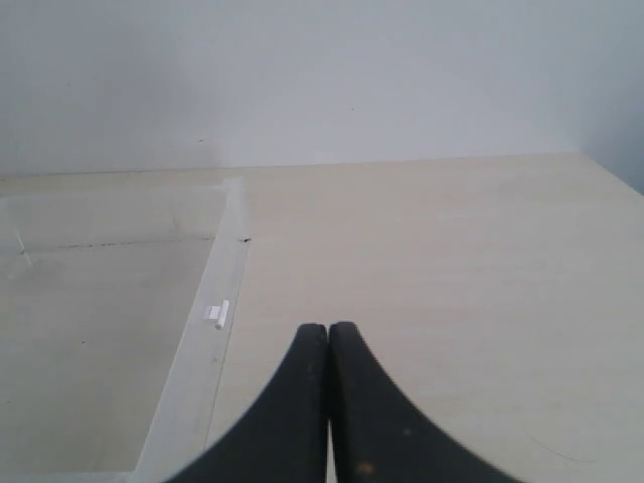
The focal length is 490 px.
<question>Find the distance between the spot at (x=383, y=209) and the camera.
A) 575 millimetres B) 281 millimetres</question>
<answer>A)</answer>
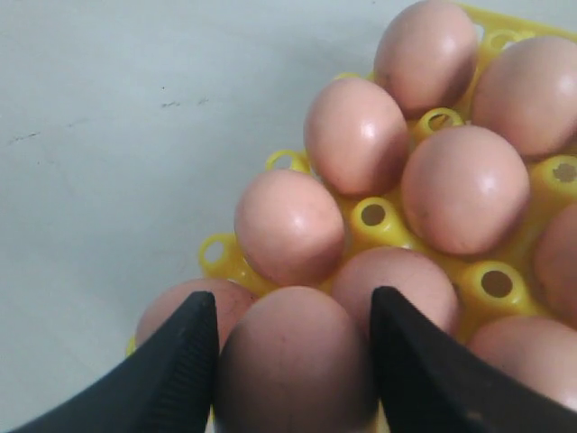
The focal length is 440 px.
<question>Find the distance between the spot at (x=572, y=354) and the camera.
A) 233 millimetres B) 162 millimetres C) 113 millimetres D) 333 millimetres</question>
<answer>C)</answer>
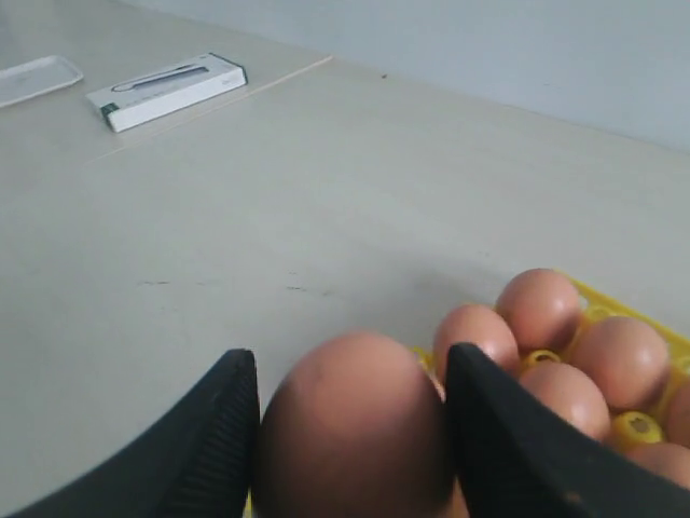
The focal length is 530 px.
<question>Find the distance between the spot at (x=55, y=307) and the camera.
A) 871 millimetres B) 428 millimetres</question>
<answer>B)</answer>
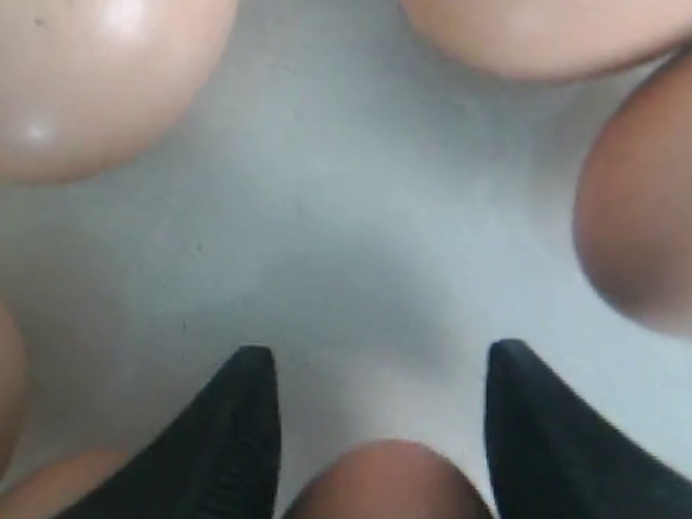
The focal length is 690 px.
<question>Find the distance between the spot at (x=344, y=70) and the camera.
A) 126 millimetres B) 34 millimetres C) 65 millimetres</question>
<answer>A)</answer>
